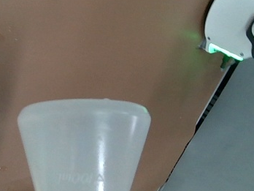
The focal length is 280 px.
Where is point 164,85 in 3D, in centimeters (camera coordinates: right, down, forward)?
(8.5, -2.2, 66.0)

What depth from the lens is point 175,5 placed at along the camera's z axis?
1.749ft

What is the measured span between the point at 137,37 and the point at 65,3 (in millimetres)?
165

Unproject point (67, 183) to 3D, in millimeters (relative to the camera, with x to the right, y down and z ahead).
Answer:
(-26, 39, 120)

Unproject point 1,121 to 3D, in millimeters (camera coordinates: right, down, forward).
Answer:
(-193, 40, 419)

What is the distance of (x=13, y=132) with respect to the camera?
1.458 feet

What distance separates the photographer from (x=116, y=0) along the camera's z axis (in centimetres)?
44.0

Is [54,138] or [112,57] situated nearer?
[54,138]

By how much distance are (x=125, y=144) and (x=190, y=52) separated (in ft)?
1.82

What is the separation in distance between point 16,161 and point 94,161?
417 millimetres

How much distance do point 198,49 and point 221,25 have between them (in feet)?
0.30

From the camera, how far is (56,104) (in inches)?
4.80

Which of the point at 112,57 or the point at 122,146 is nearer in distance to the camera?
the point at 122,146

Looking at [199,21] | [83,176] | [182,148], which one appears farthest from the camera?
[182,148]

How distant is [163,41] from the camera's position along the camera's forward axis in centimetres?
57.1

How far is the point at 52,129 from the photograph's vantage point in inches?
4.76

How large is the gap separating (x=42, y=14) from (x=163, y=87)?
1.178 feet

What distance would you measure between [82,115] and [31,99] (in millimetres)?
338

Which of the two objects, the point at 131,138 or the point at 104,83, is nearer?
the point at 131,138

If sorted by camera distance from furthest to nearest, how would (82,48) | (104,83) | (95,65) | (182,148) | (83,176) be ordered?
(182,148)
(104,83)
(95,65)
(82,48)
(83,176)

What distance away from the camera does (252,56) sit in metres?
0.58

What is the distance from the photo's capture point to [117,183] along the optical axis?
0.418 ft

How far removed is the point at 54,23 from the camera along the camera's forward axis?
0.39m
